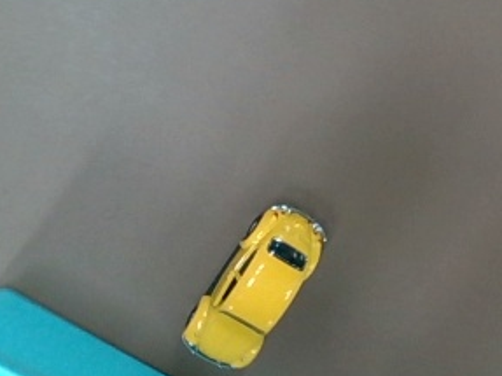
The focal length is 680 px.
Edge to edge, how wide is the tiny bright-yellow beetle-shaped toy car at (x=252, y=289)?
Approximately 0.044 m.
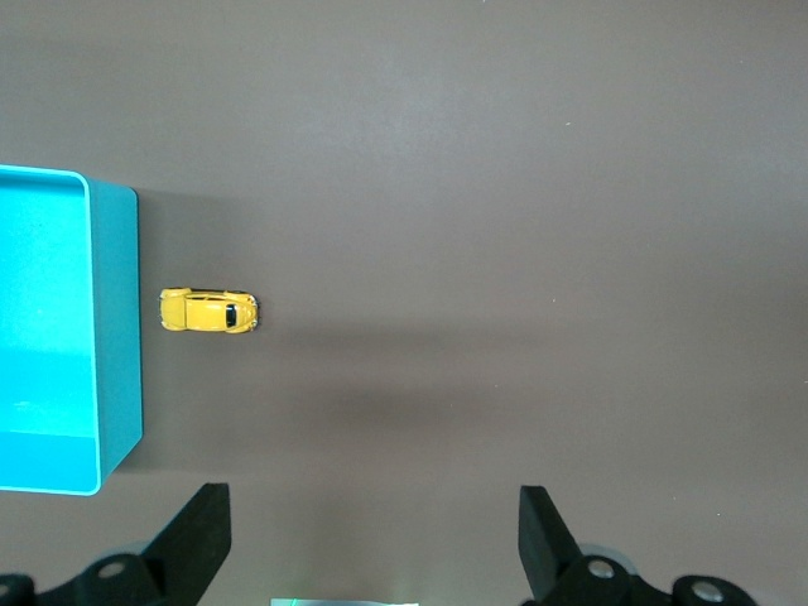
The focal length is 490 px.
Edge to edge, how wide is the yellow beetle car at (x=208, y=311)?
Approximately 0.044 m.
